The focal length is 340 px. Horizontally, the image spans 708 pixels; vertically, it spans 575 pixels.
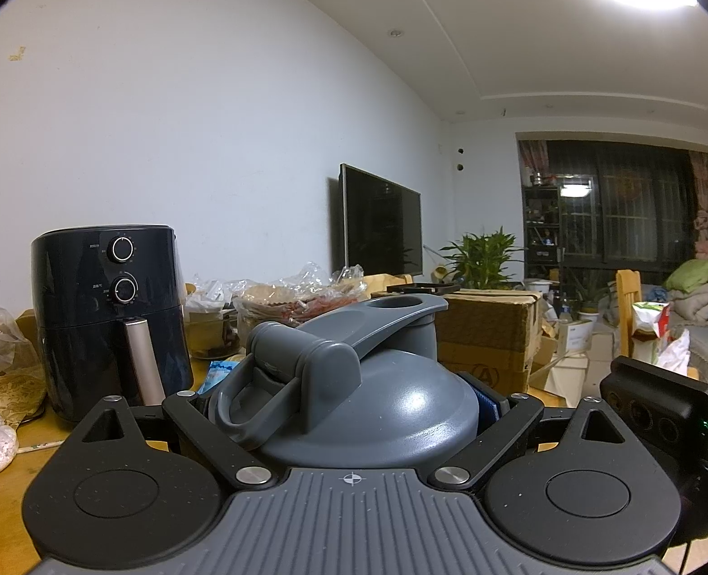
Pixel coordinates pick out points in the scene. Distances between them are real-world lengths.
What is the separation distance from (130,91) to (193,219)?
473mm

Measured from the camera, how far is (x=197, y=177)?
0.954 metres

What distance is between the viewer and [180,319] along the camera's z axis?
51.6 centimetres

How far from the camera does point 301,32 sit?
1.281 metres

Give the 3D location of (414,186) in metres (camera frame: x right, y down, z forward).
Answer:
(0.447, -0.754, 2.390)

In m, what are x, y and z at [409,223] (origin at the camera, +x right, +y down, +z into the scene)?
(0.348, -0.409, 2.087)

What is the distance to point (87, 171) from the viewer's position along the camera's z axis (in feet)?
2.076

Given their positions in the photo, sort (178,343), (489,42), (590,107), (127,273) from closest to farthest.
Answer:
(127,273) < (178,343) < (489,42) < (590,107)

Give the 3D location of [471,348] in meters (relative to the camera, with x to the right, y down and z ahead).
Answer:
(0.152, 0.078, 0.409)

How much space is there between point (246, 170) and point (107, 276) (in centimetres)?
86.2

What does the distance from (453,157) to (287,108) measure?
7.600 feet

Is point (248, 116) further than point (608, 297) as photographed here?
No

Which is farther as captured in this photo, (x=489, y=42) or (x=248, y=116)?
(x=489, y=42)

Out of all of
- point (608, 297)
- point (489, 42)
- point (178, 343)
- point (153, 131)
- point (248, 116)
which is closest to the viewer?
point (178, 343)

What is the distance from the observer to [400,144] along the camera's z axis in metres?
2.188

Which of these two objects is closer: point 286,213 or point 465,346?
point 465,346

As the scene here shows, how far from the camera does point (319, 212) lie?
1.494 metres

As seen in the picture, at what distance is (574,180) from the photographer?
109.73 inches

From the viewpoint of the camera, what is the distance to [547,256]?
2978 millimetres

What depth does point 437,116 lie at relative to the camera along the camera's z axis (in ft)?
9.461

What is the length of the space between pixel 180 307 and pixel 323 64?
1.511 m

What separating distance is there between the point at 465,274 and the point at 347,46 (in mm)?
1602

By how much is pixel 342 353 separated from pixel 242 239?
1.137 m
